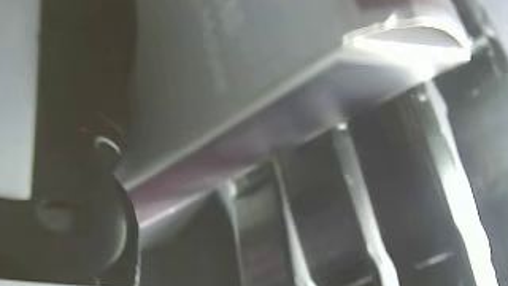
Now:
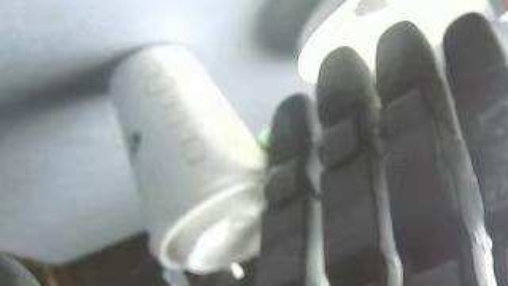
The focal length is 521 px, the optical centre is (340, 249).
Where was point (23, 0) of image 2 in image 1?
out of view
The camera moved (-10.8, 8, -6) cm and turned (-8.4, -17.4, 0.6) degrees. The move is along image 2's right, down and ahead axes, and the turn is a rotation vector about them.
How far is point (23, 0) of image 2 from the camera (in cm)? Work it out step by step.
Match in image 1: out of view, so can't triangulate
Estimated depth ≈ 23.7 cm
